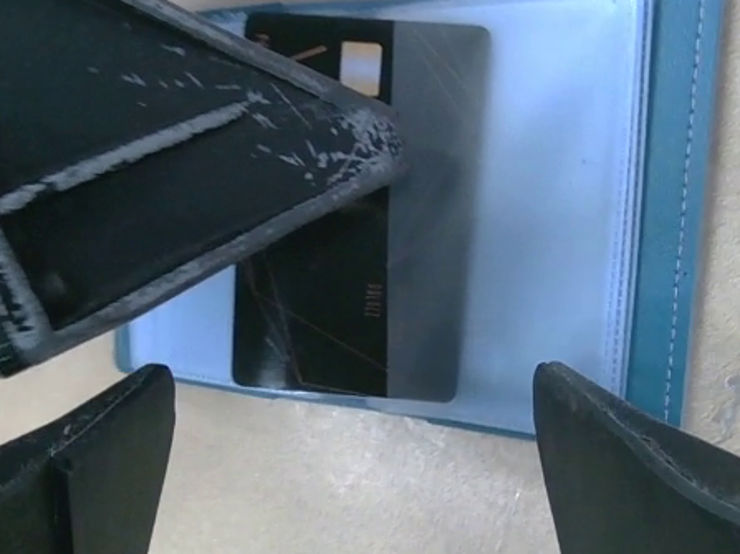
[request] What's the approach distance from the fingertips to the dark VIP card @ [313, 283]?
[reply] Around 3.0 centimetres forward.
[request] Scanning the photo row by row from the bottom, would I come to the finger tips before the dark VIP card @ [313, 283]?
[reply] Yes.
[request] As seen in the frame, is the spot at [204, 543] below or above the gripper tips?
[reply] In the frame, the spot at [204, 543] is below the gripper tips.
